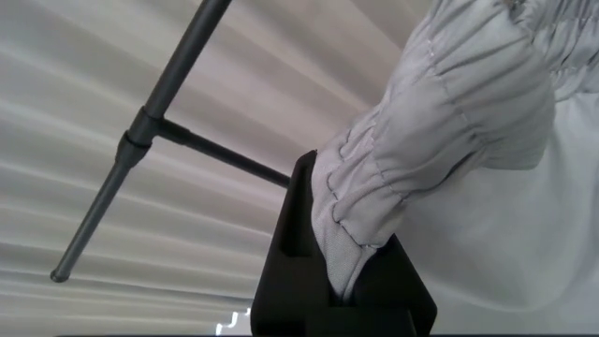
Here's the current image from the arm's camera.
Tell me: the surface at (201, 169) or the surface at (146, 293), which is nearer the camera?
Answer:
the surface at (201, 169)
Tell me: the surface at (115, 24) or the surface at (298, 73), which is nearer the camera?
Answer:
the surface at (115, 24)
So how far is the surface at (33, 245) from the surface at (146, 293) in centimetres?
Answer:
about 57.0 centimetres
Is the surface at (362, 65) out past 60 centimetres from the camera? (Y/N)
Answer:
Y
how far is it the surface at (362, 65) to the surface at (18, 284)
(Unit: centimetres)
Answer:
about 168.7 centimetres
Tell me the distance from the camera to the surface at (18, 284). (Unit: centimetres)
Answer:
about 126.0 centimetres
